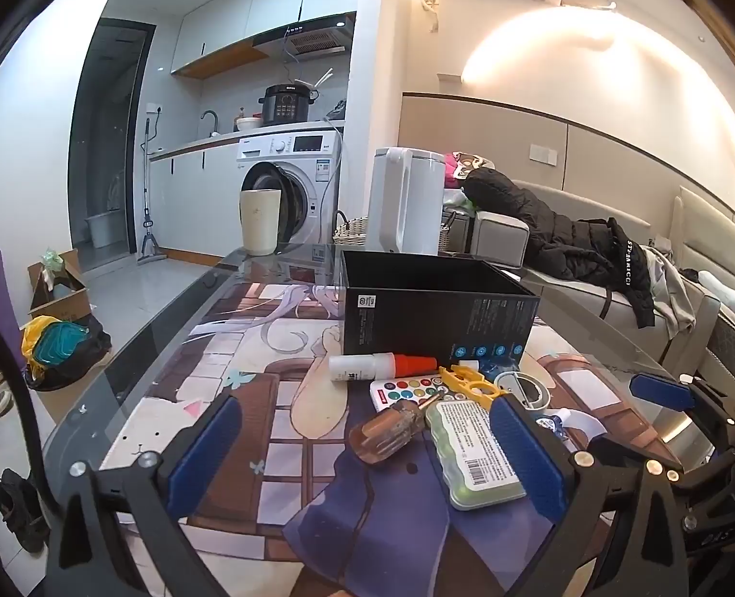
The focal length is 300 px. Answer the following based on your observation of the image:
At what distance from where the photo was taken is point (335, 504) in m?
0.13

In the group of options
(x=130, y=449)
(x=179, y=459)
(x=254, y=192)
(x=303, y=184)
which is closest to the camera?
(x=179, y=459)

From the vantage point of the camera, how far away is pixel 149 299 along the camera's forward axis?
4.350ft

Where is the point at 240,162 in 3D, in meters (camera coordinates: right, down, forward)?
(-0.689, -0.745, 1.382)

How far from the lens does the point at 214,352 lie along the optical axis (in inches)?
9.55

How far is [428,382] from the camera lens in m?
0.22

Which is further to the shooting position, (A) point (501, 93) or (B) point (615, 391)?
(A) point (501, 93)

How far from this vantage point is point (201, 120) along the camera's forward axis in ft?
6.60

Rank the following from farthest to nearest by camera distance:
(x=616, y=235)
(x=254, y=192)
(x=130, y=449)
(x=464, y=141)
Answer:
(x=464, y=141) > (x=616, y=235) > (x=254, y=192) > (x=130, y=449)

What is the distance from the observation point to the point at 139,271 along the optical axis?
170.3 centimetres

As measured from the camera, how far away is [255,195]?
508mm

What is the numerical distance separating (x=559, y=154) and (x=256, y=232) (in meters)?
1.71

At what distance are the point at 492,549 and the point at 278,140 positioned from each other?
1586 millimetres

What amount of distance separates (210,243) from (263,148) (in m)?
0.80

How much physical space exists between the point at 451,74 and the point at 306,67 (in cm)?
102.2

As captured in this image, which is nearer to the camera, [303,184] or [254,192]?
[254,192]

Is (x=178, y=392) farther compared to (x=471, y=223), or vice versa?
(x=471, y=223)

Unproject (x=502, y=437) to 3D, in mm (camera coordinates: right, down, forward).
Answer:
(51, 52, 94)

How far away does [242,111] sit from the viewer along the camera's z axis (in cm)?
180.6

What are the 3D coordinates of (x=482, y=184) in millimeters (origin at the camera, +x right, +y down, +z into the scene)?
(481, -485, 1115)

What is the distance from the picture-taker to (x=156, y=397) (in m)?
0.17

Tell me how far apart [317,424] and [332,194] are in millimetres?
1266

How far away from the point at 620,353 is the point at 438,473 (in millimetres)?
356
